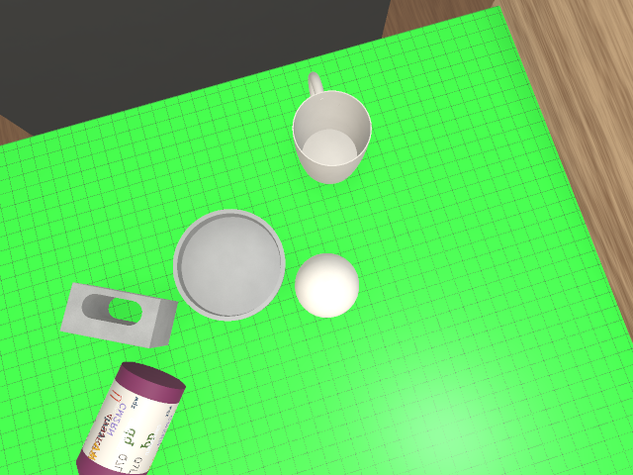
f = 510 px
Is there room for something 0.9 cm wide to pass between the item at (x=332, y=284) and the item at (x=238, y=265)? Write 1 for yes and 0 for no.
1
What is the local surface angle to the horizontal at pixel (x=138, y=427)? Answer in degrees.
26 degrees
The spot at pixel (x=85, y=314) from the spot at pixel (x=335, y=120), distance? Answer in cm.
32.7 cm
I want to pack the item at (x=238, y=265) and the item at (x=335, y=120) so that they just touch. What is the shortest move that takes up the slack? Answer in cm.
7.1 cm
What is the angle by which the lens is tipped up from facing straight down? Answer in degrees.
9 degrees
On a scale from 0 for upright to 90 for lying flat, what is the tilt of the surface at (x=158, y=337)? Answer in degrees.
0 degrees
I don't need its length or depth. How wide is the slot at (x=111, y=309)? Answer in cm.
2.4 cm
